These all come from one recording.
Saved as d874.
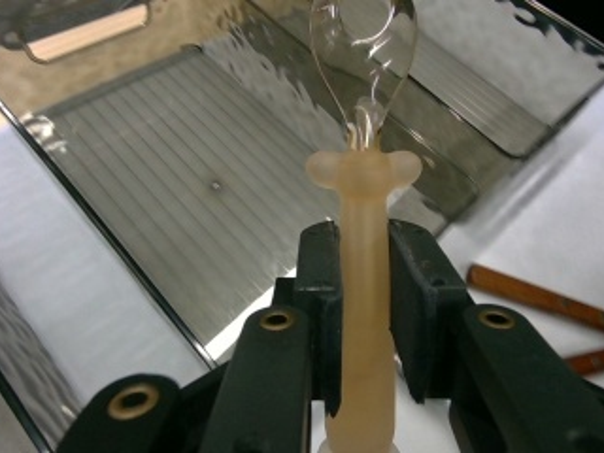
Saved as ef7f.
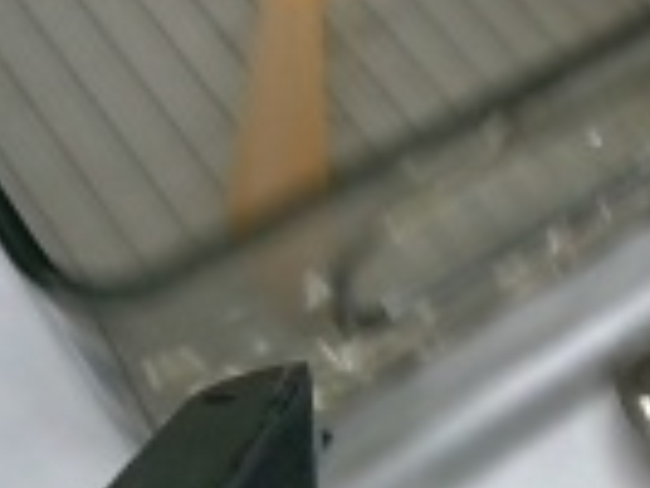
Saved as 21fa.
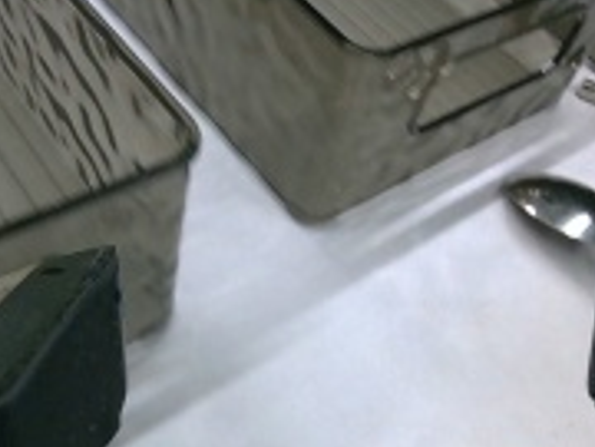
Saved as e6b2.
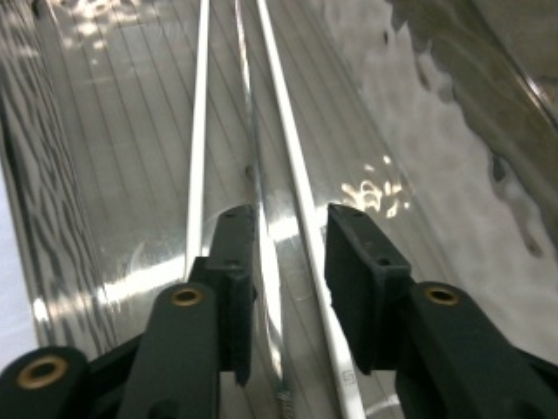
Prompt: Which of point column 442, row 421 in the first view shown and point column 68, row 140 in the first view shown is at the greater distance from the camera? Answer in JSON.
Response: {"result": "point column 68, row 140 in the first view shown"}

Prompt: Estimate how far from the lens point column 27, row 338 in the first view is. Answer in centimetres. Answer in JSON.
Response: {"result_cm": 20.4}

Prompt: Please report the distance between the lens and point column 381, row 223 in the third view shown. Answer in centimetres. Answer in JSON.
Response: {"result_cm": 25.8}

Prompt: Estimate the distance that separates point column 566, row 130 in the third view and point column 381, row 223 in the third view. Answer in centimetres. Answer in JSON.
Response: {"result_cm": 10.9}

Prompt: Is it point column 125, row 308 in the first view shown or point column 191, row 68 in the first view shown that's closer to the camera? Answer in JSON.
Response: {"result": "point column 125, row 308 in the first view shown"}

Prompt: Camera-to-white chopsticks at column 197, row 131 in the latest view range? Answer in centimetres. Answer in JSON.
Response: {"result_cm": 17.5}

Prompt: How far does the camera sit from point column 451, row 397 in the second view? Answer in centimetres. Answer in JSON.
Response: {"result_cm": 19.9}

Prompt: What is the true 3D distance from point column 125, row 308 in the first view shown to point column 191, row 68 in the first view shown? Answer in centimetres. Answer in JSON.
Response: {"result_cm": 19.7}

